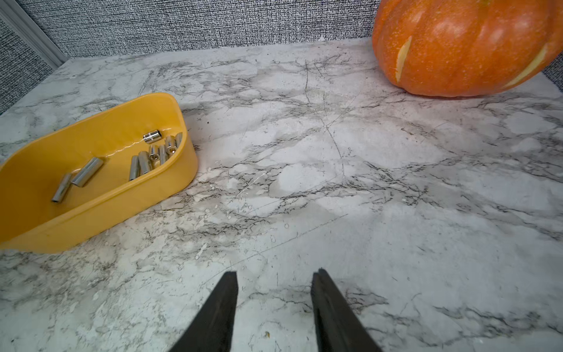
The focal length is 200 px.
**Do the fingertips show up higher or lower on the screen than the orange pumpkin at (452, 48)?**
lower

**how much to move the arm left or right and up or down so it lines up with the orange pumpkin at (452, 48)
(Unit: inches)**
right 8.4; up 4.1

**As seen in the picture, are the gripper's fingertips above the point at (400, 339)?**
yes

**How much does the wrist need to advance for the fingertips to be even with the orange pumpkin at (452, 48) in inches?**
8.3

